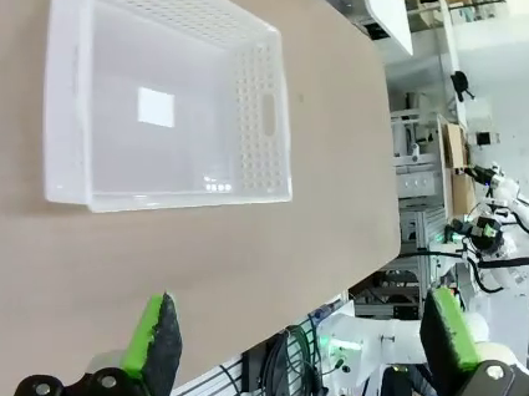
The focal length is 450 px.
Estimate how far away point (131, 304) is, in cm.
39.0
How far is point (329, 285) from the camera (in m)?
0.769
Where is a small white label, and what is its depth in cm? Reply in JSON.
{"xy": [157, 105], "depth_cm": 44.4}
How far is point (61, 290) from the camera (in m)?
0.327
